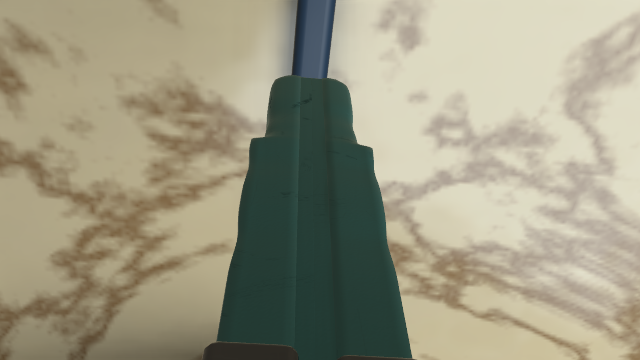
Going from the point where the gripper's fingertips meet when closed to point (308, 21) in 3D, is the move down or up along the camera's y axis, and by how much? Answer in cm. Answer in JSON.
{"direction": "up", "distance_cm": 3.6}

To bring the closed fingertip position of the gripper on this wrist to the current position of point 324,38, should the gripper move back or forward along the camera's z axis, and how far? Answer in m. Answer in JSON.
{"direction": "forward", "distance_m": 0.049}

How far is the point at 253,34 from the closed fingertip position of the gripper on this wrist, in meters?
0.07

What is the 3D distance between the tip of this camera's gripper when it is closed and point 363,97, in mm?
79

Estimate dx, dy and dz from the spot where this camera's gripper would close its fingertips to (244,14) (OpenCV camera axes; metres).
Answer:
(-0.026, -0.041, 0.055)

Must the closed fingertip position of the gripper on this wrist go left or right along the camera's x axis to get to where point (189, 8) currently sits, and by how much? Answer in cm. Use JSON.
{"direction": "left", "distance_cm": 4.6}

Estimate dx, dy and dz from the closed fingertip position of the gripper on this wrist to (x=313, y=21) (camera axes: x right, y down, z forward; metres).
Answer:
(0.001, -0.036, 0.045)

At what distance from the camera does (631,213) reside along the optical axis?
0.28 metres

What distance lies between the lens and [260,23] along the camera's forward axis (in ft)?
0.73

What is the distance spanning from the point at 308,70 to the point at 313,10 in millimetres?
23

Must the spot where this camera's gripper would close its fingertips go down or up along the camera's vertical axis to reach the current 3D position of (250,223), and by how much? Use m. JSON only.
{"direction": "down", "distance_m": 0.029}

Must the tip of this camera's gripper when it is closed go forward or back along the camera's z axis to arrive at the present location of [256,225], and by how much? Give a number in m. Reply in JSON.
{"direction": "back", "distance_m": 0.064}

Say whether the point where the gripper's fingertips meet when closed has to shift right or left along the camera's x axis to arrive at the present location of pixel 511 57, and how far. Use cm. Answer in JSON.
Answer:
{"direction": "right", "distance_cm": 8.0}

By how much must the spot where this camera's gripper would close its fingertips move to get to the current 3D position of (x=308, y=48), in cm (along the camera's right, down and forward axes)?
(-0.1, -2.7, 5.1)

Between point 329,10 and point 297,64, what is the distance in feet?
0.08

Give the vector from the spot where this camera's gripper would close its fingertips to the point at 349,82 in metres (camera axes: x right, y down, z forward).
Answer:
(0.015, -0.018, 0.071)

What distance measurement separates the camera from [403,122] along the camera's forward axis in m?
0.25

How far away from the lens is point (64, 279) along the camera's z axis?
0.29 m

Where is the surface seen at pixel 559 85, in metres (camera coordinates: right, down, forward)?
(0.099, -0.039, 0.240)
